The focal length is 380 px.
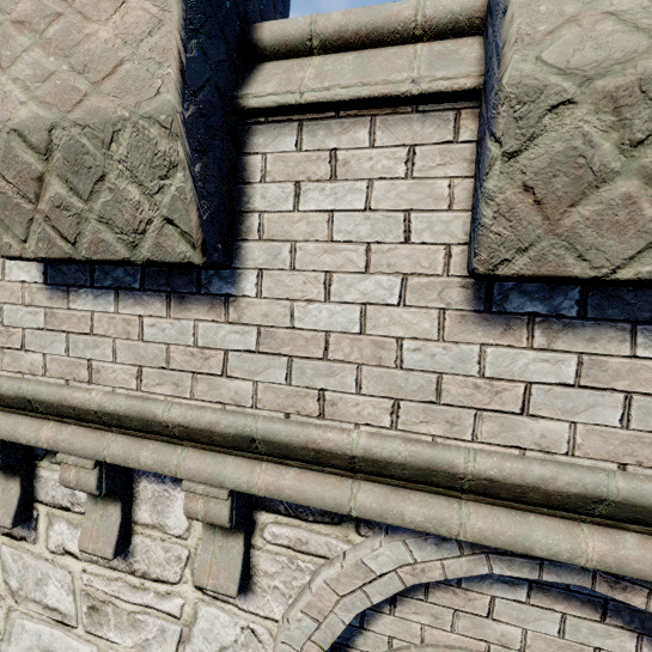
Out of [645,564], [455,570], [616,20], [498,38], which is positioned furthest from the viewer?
[455,570]

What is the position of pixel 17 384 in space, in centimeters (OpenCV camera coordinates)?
(-201, 38, 241)

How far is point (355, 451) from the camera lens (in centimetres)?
190

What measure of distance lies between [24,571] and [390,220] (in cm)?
418

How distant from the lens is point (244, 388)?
82.1 inches

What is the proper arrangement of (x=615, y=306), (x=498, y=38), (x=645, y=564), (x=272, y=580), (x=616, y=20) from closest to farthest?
(x=616, y=20)
(x=498, y=38)
(x=615, y=306)
(x=645, y=564)
(x=272, y=580)

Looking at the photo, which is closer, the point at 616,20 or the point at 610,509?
the point at 616,20

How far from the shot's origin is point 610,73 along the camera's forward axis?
116cm

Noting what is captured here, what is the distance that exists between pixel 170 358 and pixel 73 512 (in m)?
1.98

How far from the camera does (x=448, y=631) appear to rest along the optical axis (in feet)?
10.4

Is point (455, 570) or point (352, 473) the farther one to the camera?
point (455, 570)

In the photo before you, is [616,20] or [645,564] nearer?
[616,20]

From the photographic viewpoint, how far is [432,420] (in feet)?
6.11

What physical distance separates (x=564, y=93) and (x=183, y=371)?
2.08m

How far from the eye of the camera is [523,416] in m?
1.77

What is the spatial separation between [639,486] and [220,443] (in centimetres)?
196

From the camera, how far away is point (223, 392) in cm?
212

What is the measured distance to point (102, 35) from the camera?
1.54m

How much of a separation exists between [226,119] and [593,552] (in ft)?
8.70

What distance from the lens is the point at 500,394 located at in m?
1.78

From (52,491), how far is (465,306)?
3.52m

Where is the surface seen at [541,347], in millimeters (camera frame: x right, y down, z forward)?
(938, 91, 1728)

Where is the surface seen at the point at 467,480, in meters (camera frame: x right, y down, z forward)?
(0.66, 0.72, 1.85)
